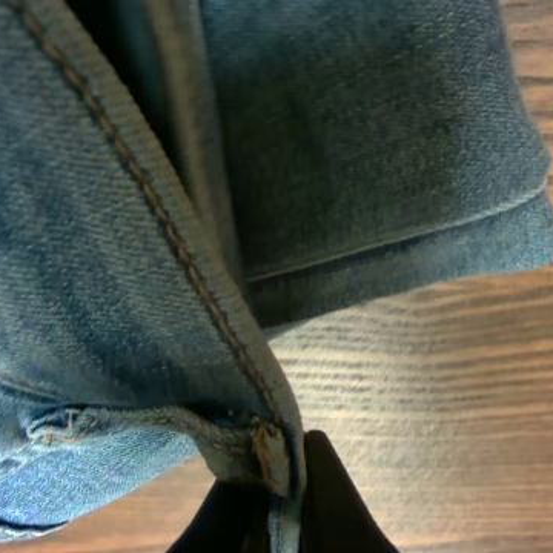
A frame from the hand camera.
<question>how much distance between gripper fingers and the denim seen at (66,231)
Answer in a sentence.</question>
<answer>That's about 8.0 cm.</answer>
